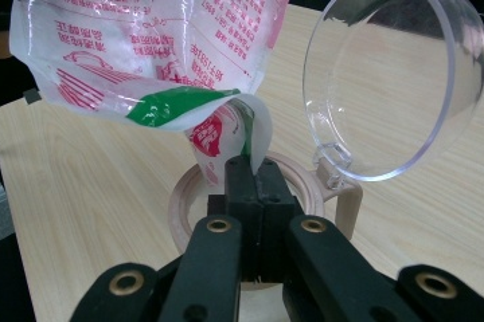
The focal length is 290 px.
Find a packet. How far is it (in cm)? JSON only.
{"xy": [131, 54], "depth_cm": 13.6}
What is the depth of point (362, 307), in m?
0.05
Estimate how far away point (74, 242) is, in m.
0.26
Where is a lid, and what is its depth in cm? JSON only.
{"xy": [395, 63], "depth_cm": 13.5}
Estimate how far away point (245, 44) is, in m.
0.14
